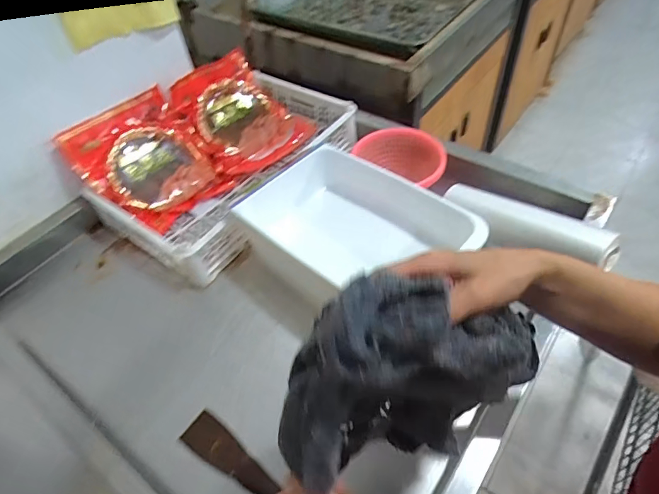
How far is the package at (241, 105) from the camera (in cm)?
88.3
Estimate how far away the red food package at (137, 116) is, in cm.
78.4
